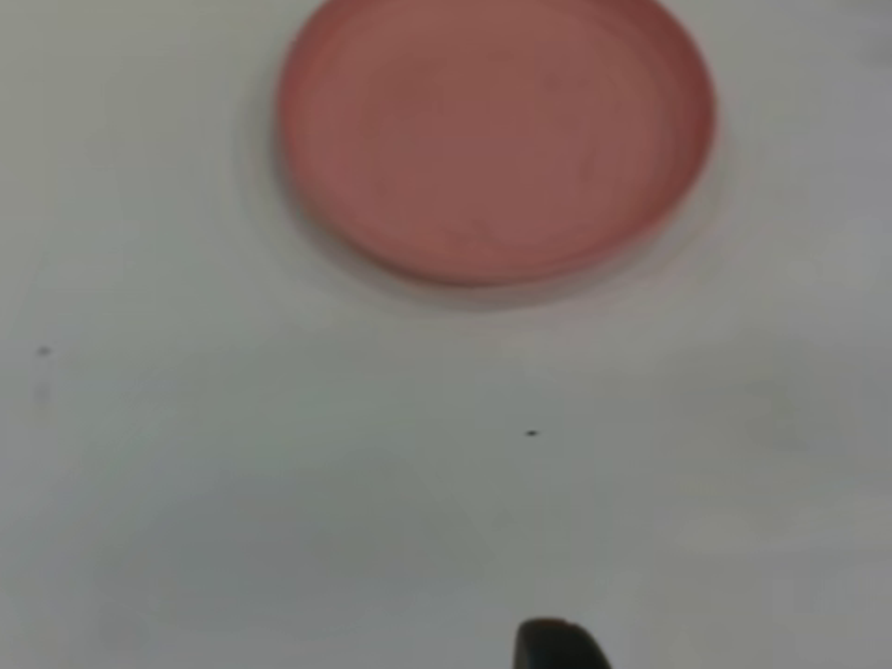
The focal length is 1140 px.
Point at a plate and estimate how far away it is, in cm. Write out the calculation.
Position in the image: (500, 125)
Opposite edges: (278, 134), (714, 134)
Apparent span = 714 - 278 = 436 px
Physical span ≈ 19.8 cm
Distance = focal length × physical span / apparent span = 1140 × 19.8 / 436 = 51.8 cm
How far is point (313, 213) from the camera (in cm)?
52.2
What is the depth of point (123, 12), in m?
0.584
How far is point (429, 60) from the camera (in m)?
0.559
